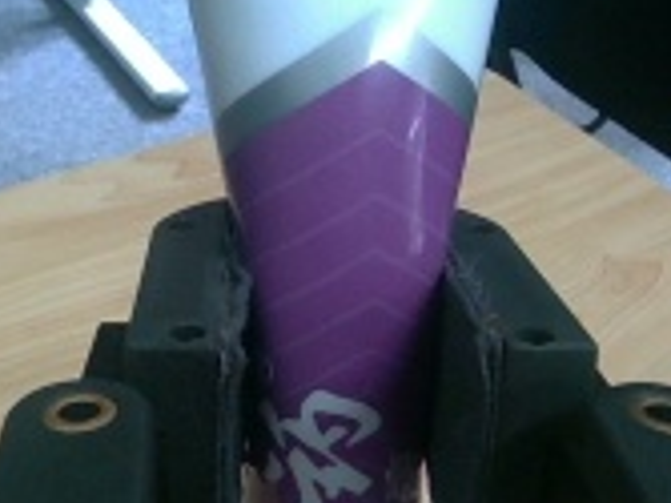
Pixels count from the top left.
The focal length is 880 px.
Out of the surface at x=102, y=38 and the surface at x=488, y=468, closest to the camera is the surface at x=488, y=468.
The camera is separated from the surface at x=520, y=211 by 45.8 centimeters.
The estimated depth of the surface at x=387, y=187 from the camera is 8.3 centimeters.
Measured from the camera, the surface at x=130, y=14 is 176.3 centimeters away.
